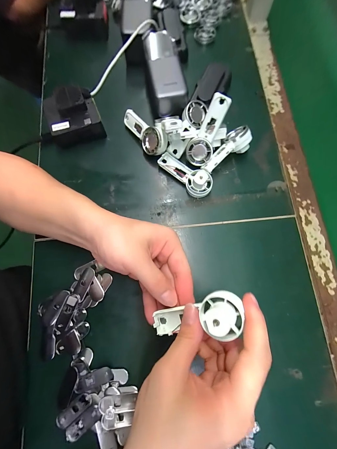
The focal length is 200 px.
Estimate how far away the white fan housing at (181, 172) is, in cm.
30.6
